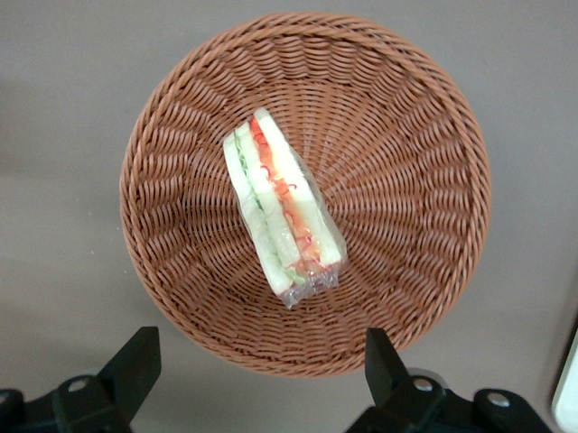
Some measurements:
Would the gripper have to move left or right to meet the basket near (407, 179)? Looks like right.
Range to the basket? Around 310 mm.
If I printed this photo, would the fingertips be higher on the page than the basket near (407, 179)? No.
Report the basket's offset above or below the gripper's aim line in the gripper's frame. Jog 64 mm up.
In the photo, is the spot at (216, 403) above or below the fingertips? In the photo, the spot at (216, 403) is below the fingertips.
